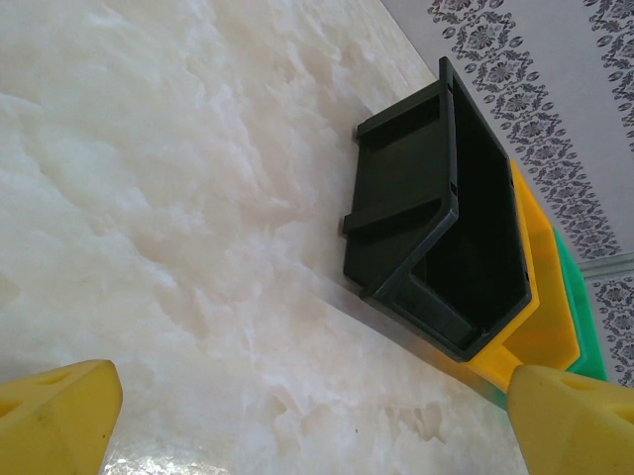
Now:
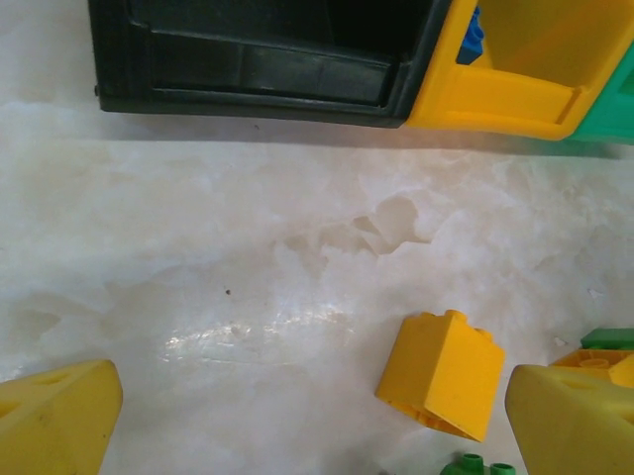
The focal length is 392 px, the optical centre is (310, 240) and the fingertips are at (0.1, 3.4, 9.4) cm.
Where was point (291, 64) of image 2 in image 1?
[441, 313]
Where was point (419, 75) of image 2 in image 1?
[485, 342]
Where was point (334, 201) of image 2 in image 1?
[409, 392]
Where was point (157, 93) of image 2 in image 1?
[389, 303]
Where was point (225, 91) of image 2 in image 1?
[409, 312]
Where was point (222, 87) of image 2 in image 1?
[409, 310]
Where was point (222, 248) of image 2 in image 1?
[359, 398]
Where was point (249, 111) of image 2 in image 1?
[408, 324]
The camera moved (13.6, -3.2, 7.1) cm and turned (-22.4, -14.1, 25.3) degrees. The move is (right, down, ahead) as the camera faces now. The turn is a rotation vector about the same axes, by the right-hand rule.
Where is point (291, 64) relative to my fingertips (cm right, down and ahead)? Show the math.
Match in image 1: (441, 313)
Lens distortion: small
With the camera's turn undone = (441, 313) rotated by (22.4, 14.1, -25.3) degrees = (552, 63)
Shift in x = 552 − 291 = 261 px
Pixels from centre = 552 − 310 = 242 px
Depth = (focal length × move right − pixels from centre × move ahead) / shift = (392 × 13.6 − 242 × 7.1) / 261 = (5331.2 − 1718.2) / 261 = 3613 / 261 = 13.8 cm
Right of the camera = (x − centre x) × depth / focal length = (291 − 310) × 13.8 / 392 = -0.7 cm
Down from the camera = (y − centre y) × depth / focal length = (64 − 240) × 13.8 / 392 = -6.2 cm
From the fingertips = (right, down, depth) − fingertips = (-0.7, -6.2, 13.8) − (0.1, 3.4, 9.4) = (-0.8, -9.6, 4.4) cm
Between the fingers? no
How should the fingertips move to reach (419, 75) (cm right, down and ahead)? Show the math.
Match in image 1: (485, 342)
Lens distortion: small
With the camera's turn undone = (485, 342) rotated by (22.4, 14.1, -25.3) degrees = (617, 70)
Shift in x = 617 − 419 = 198 px
Pixels from centre = 617 − 310 = 307 px
Depth = (focal length × move right − pixels from centre × move ahead) / shift = (392 × 13.6 − 307 × 7.1) / 198 = (5331.2 − 2179.7) / 198 = 3151.5 / 198 = 15.9 cm
Right of the camera = (x − centre x) × depth / focal length = (419 − 310) × 15.9 / 392 = 4.4 cm
Down from the camera = (y − centre y) × depth / focal length = (75 − 240) × 15.9 / 392 = -6.7 cm
From the fingertips = (right, down, depth) − fingertips = (4.4, -6.7, 15.9) − (0.1, 3.4, 9.4) = (4.3, -10.1, 6.5) cm
Between the fingers? no
